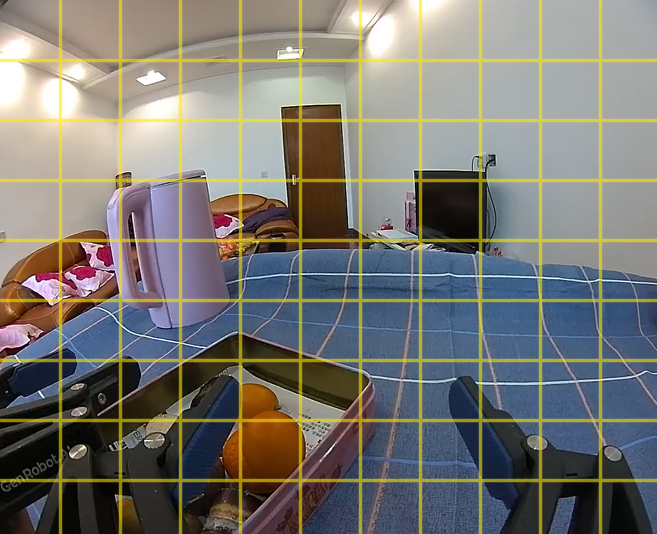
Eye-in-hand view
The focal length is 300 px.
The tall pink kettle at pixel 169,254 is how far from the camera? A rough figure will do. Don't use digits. thirty-six centimetres
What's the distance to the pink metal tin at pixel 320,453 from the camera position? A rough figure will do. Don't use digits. fourteen centimetres
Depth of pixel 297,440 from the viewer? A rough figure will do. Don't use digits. thirteen centimetres
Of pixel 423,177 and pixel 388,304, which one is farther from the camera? pixel 423,177
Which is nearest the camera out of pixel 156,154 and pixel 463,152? pixel 463,152
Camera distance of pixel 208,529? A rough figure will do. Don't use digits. ten centimetres
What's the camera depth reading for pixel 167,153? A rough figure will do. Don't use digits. three hundred seventy centimetres
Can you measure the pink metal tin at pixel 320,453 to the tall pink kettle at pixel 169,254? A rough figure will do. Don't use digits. thirty-three centimetres
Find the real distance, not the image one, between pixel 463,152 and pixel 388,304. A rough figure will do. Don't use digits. one hundred seventy-three centimetres
